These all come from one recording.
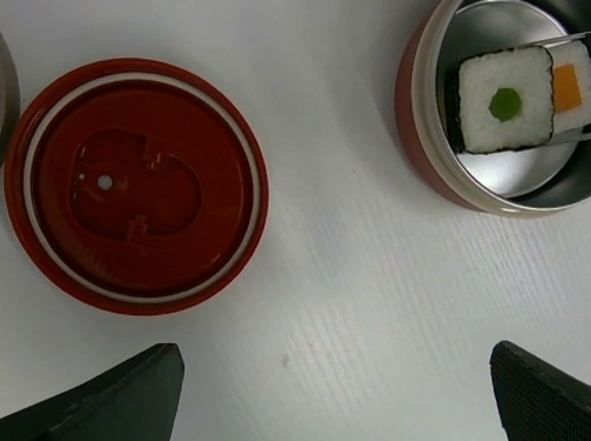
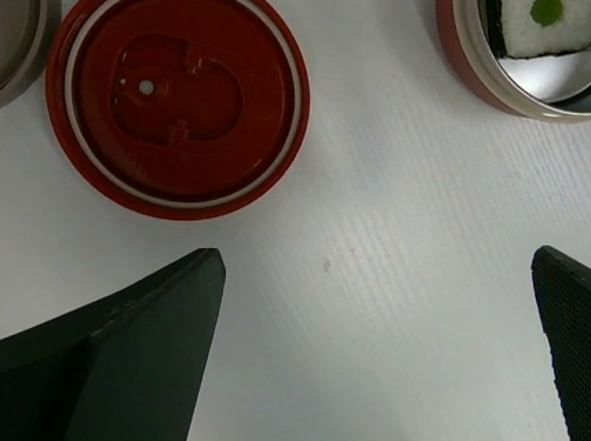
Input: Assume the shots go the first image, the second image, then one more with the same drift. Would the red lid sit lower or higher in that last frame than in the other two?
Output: higher
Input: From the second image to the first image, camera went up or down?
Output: up
